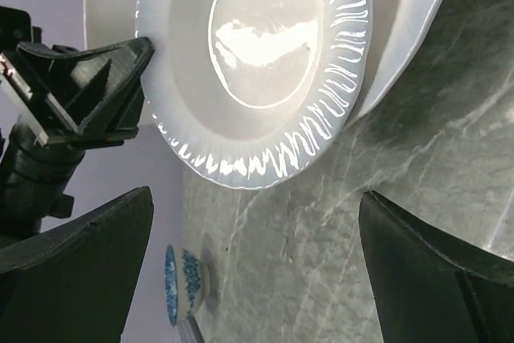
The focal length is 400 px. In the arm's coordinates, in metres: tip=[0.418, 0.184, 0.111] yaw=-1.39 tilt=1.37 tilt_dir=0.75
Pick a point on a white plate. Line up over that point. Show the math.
White plate: at (253, 10)
Going straight down, the gripper lands at: (453, 195)
Error right in the image ≈ -0.082 m
Error up in the image ≈ 0.113 m
Image right, in the arm's axes = (cos(yaw), sin(yaw)) = (cos(-1.39), sin(-1.39)) = (0.180, -0.984)
Image up, in the arm's axes = (-sin(yaw), cos(yaw)) = (0.984, 0.180)
Move = error right × image right + error up × image up = -0.082 × (0.180, -0.984) + 0.113 × (0.984, 0.180) = (0.096, 0.101) m
Goal = tip + move = (0.418, 0.184) + (0.096, 0.101) = (0.514, 0.285) m
Distance to move = √(0.096² + 0.101²) = 0.139 m
Lined up before the move (within 0.02 m)? 0.139 ≥ 0.02, so no
